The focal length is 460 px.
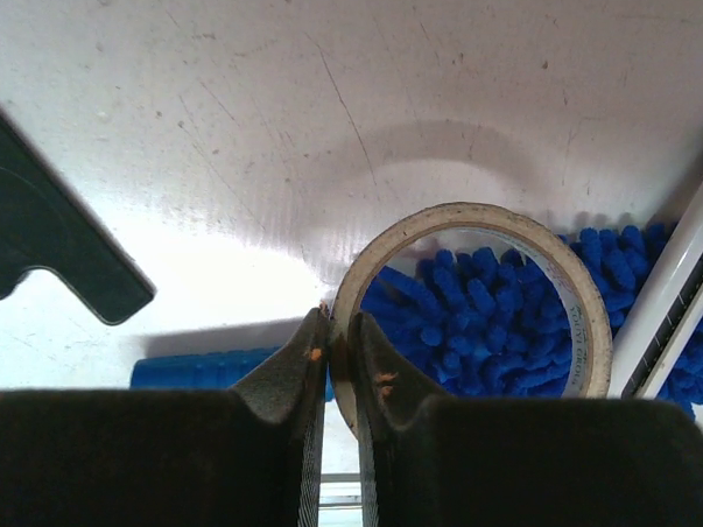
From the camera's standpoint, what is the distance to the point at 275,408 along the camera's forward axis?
7.2 cm

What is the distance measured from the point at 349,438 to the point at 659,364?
14.3cm

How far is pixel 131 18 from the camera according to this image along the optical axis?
0.147 meters

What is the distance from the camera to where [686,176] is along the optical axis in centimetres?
20.5

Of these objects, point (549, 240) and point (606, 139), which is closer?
point (549, 240)

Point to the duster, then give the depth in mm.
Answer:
[477, 321], 181 mm

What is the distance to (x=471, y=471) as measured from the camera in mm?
38

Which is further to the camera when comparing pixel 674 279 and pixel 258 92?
pixel 674 279

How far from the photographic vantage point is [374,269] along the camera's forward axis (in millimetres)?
141

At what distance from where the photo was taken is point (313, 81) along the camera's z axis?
164 mm

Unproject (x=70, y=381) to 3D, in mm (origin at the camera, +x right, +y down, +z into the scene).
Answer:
(-119, 50, 193)

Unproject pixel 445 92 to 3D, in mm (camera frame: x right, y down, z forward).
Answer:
(35, -64, 173)

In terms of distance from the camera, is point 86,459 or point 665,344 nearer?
point 86,459

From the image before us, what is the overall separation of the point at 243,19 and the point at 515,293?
140mm

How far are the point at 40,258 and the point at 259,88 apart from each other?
0.099m

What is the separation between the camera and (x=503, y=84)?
0.577 feet

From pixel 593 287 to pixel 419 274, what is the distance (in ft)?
0.220

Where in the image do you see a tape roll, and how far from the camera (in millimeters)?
(586, 331), 153 millimeters

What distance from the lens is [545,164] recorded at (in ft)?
0.628
